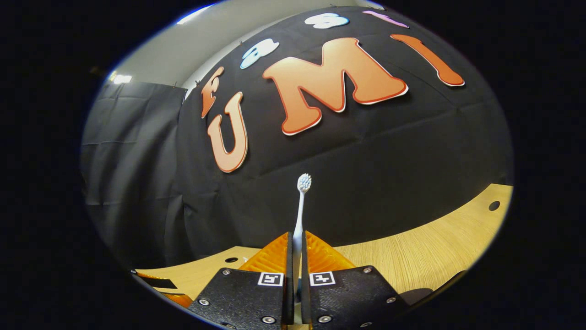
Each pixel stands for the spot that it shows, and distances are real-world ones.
[request] The spot at (302, 91) is how far from the spot at (342, 218)?
[reply] 0.398 m
[request] The spot at (370, 104) is how far from the spot at (311, 92)?
[reply] 0.156 m
[request] The spot at (352, 123) is how far from the spot at (383, 261)?
[reply] 0.352 m
[request] What depth would a depth sensor at the camera report for the spot at (383, 261)?
[reply] 0.193 m
[request] Depth of the spot at (352, 123) from the viewer?
[reply] 0.304 m
[request] Estimate how far from the lens the spot at (342, 218) is.
[reply] 0.341 m
[request] From where the camera sits, does the spot at (311, 92) lie nearer than the spot at (370, 104)? Reply YES or NO.
[reply] NO
[request] Say the depth of the spot at (302, 91).
[reply] 0.348 m
